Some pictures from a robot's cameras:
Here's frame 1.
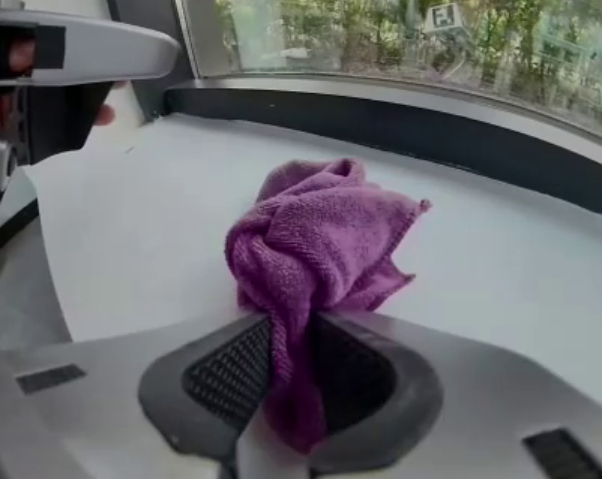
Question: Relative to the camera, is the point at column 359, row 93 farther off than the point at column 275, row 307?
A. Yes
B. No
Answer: A

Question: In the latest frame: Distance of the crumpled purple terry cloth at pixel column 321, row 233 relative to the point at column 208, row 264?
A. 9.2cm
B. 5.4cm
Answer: A

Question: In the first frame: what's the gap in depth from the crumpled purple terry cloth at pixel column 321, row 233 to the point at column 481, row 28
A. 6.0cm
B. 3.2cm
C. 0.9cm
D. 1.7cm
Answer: B

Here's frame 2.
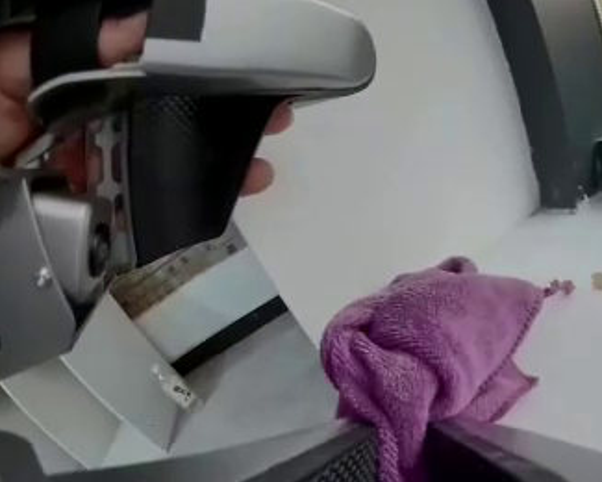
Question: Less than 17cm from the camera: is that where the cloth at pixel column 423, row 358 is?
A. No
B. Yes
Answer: B

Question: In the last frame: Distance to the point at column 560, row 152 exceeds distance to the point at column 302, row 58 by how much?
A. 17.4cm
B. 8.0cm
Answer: B

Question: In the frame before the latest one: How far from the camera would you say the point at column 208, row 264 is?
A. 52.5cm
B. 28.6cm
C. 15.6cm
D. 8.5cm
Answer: C

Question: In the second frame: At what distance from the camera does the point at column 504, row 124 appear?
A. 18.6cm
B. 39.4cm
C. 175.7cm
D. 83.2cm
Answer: A

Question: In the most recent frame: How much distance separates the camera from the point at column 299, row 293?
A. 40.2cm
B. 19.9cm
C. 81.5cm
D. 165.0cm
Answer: B

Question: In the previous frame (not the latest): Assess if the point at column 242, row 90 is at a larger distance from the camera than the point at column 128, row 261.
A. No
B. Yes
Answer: B

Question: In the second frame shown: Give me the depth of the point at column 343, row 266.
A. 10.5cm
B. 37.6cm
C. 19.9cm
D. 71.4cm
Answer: C

